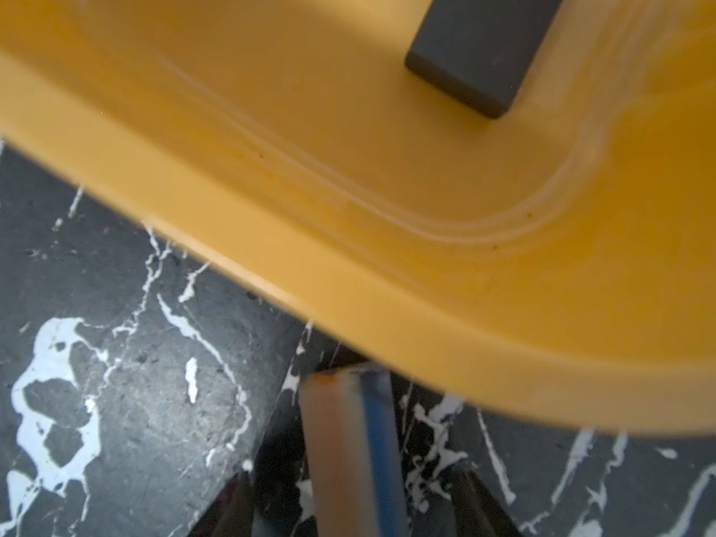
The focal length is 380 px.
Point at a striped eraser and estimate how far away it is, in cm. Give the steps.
Location: (347, 410)
Edge pixels: (311, 478), (400, 466)
Span in the image = √((400 − 311)² + (478 − 466)²) = 90 px
Actual span ≈ 2.1 cm
Distance = focal length × actual span / span in the image = 380 × 2.1 / 90 = 8.9 cm
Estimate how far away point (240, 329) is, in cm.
9.8
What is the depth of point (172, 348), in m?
0.098
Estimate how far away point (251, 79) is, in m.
0.088
